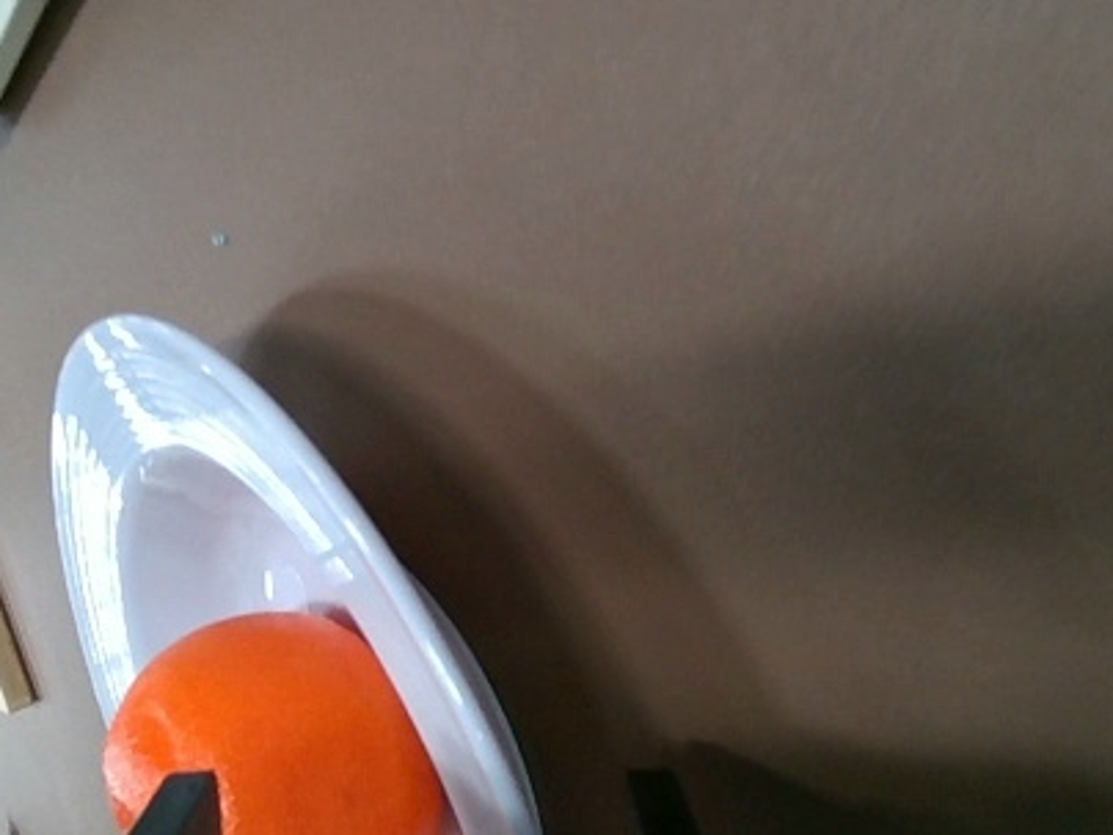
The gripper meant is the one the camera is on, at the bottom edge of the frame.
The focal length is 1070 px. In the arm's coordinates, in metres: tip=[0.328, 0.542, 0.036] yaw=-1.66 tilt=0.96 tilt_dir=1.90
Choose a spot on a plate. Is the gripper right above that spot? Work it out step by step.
Plate: pixel (199, 511)
Spot straight below the gripper: (593, 715)
Offset right in the image ~ -0.114 m
Offset up in the image ~ -0.004 m
Image right, in the arm's axes = (cos(yaw), sin(yaw)) = (cos(-1.66), sin(-1.66)) = (-0.089, -0.996)
Image up, in the arm's axes = (-sin(yaw), cos(yaw)) = (0.996, -0.089)
Move = offset right * image right + offset up * image up = -0.114 * (-0.089, -0.996) + (-0.004) * (0.996, -0.089) = (0.006, 0.114) m
Goal = tip + move = (0.328, 0.542) + (0.006, 0.114) = (0.334, 0.656) m
Length of the move = sqrt(0.006**2 + 0.114**2) = 0.114 m
Lined up (within 0.02 m)? 0.114 >= 0.02, so no
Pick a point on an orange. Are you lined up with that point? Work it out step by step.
Orange: pixel (279, 704)
Spot straight below the gripper: (593, 715)
Offset right in the image ~ -0.040 m
Offset up in the image ~ -0.004 m
Image right, in the arm's axes = (cos(yaw), sin(yaw)) = (cos(-1.66), sin(-1.66)) = (-0.089, -0.996)
Image up, in the arm's axes = (-sin(yaw), cos(yaw)) = (0.996, -0.089)
Move = offset right * image right + offset up * image up = -0.040 * (-0.089, -0.996) + (-0.004) * (0.996, -0.089) = (0.000, 0.040) m
Goal = tip + move = (0.328, 0.542) + (0.000, 0.040) = (0.328, 0.582) m
Length of the move = sqrt(0.000**2 + 0.040**2) = 0.040 m
Lined up (within 0.02 m)? 0.040 >= 0.02, so no
